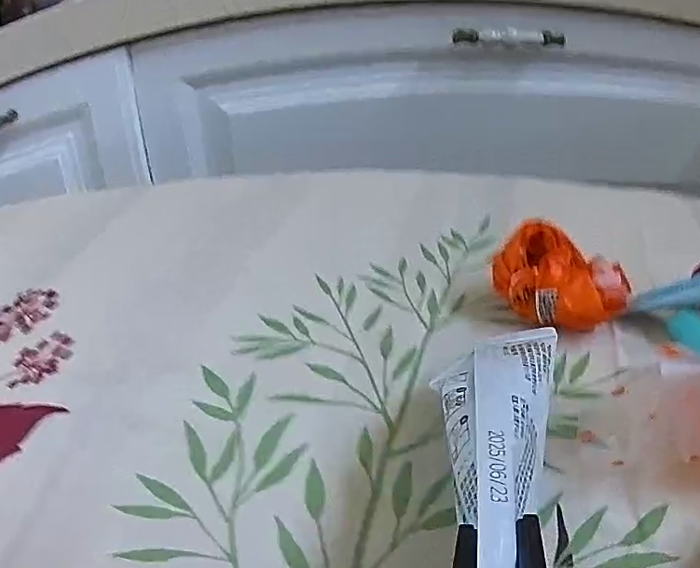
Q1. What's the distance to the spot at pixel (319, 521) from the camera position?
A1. approximately 16.3 cm

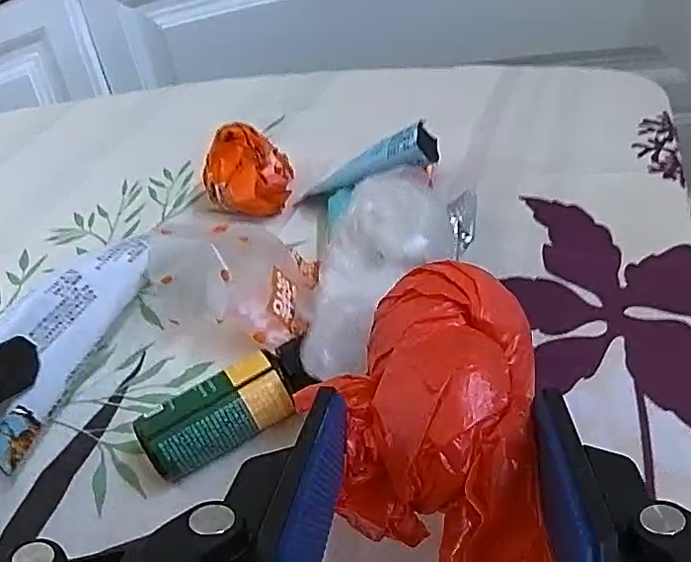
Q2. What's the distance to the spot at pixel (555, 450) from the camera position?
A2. approximately 9.1 cm

